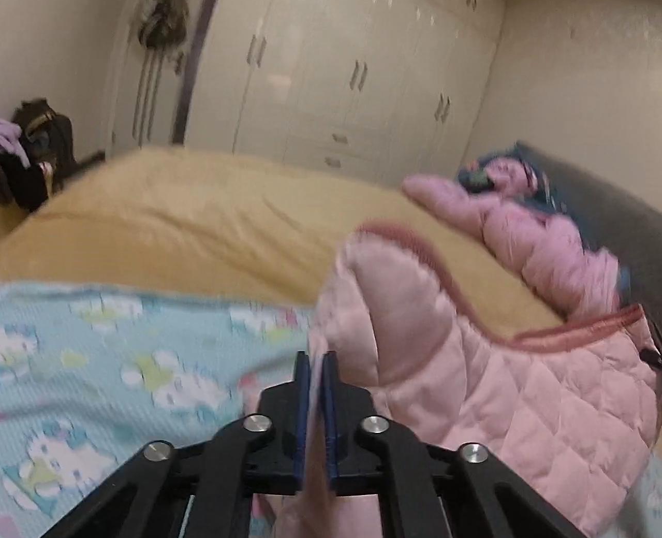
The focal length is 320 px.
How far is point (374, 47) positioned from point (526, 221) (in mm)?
1863

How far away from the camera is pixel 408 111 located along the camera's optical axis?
7.824 ft

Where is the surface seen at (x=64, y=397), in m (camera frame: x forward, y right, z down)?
(0.226, -0.278, 0.131)

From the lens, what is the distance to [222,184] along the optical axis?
1.00 meters

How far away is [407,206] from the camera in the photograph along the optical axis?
1472 mm

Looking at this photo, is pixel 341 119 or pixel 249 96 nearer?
pixel 249 96

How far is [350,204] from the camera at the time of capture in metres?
1.18

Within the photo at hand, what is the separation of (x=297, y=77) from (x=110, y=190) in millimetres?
1874

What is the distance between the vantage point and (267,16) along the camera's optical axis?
69.25 inches

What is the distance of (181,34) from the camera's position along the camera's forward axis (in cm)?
183.8

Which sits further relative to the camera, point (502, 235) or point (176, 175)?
point (502, 235)

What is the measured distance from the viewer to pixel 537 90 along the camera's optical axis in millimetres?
1840

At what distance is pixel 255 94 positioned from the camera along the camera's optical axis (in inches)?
81.44

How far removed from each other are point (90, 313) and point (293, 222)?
0.59 m

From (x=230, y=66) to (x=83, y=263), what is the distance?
2.12 metres

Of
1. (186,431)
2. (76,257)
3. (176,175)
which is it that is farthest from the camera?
(176,175)

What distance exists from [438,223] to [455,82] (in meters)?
1.80

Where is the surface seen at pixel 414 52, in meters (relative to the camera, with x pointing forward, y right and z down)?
(2.118, 0.702, -1.779)

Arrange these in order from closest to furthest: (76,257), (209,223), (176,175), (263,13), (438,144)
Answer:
(76,257)
(209,223)
(176,175)
(263,13)
(438,144)

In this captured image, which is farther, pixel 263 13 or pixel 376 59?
pixel 376 59

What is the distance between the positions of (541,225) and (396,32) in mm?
1978

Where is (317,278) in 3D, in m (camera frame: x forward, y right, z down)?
(0.608, -0.027, 0.018)

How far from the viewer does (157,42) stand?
1835 millimetres
